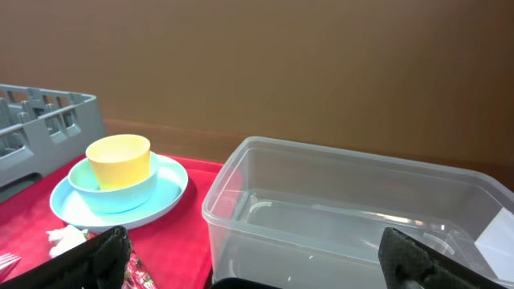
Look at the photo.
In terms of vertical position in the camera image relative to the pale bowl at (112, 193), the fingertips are further down.
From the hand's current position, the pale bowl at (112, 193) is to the left.
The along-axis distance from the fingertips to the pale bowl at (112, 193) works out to 19 cm.
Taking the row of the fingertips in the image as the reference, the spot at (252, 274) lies below it.
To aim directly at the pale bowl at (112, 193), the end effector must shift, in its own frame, down.
